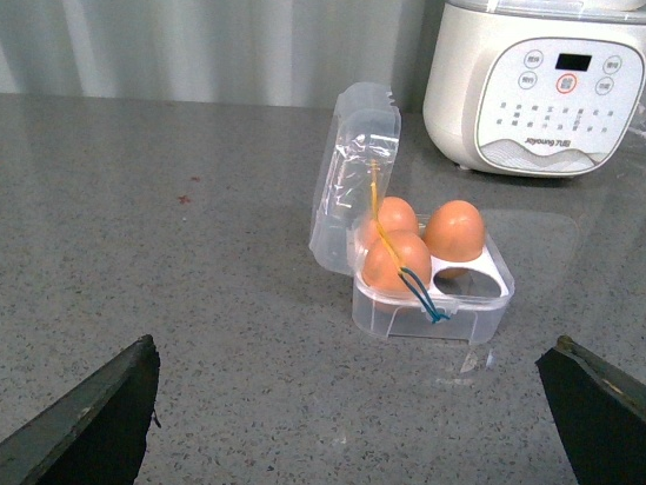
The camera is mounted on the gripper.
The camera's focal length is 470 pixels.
Please determine whether the point at (639, 406) is closer to the camera than the point at (287, 35).
[A] No
[B] Yes
B
Please determine whether the point at (612, 266) is closer to the camera than the point at (387, 134).
[A] Yes
[B] No
B
Please determine whether the point at (35, 306) is closer to the camera than the point at (418, 397).
[A] No
[B] Yes
A
If I'm looking through this camera, how far away is the point at (321, 211)?
[A] 412 mm
[B] 189 mm
[C] 279 mm
[D] 608 mm
C
Estimate the real-world distance between the point at (35, 306) and the point at (287, 35).
[A] 274 mm
[B] 545 mm
B
